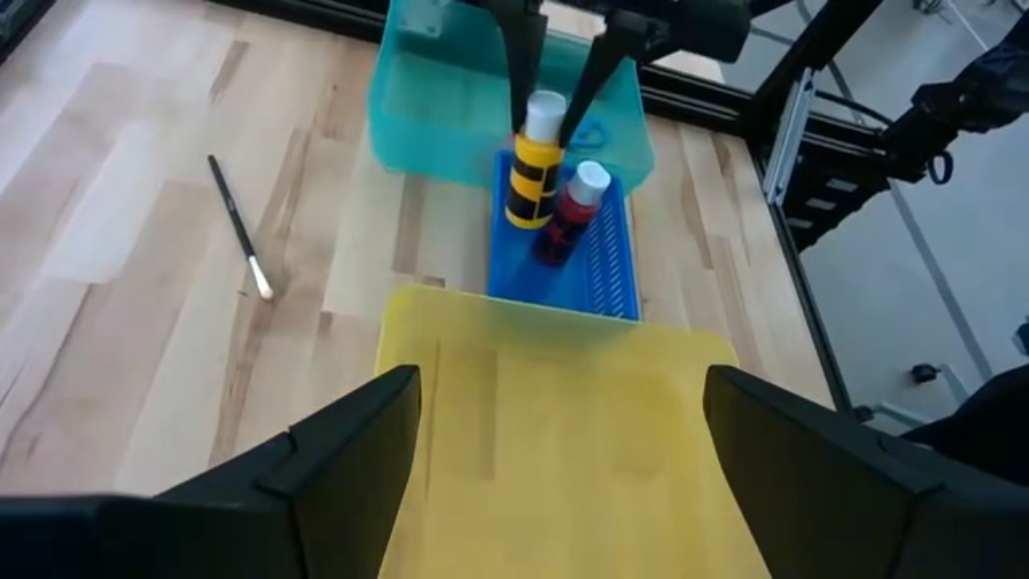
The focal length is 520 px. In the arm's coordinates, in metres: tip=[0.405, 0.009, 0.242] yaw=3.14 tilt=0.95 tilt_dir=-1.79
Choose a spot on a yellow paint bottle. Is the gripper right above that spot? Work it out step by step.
Yellow paint bottle: at (534, 161)
Spot straight below the gripper: (420, 544)
Error right in the image ≈ 0.039 m
Error up in the image ≈ 0.214 m
Image right, in the arm's axes = (cos(yaw), sin(yaw)) = (cos(3.14), sin(3.14)) = (-1.000, 0.002)
Image up, in the arm's axes = (-sin(yaw), cos(yaw)) = (-0.002, -1.000)
Move = error right × image right + error up × image up = 0.039 × (-1.000, 0.002) + 0.214 × (-0.002, -1.000) = (-0.039, -0.214) m
New position = tip + move = (0.405, 0.009) + (-0.039, -0.214) = (0.366, -0.205) m
Distance to move = √((-0.039)² + (-0.214)²) = 0.218 m
Lined up (within 0.02 m)? 0.218 ≥ 0.02, so no
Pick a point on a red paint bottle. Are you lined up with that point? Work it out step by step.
Red paint bottle: at (566, 211)
Spot straight below the gripper: (420, 544)
Error right in the image ≈ 0.082 m
Error up in the image ≈ 0.228 m
Image right, in the arm's axes = (cos(yaw), sin(yaw)) = (cos(3.14), sin(3.14)) = (-1.000, 0.002)
Image up, in the arm's axes = (-sin(yaw), cos(yaw)) = (-0.002, -1.000)
Move = error right × image right + error up × image up = 0.082 × (-1.000, 0.002) + 0.228 × (-0.002, -1.000) = (-0.082, -0.228) m
New position = tip + move = (0.405, 0.009) + (-0.082, -0.228) = (0.323, -0.219) m
Distance to move = √((-0.082)² + (-0.228)²) = 0.242 m
Lined up (within 0.02 m)? 0.242 ≥ 0.02, so no
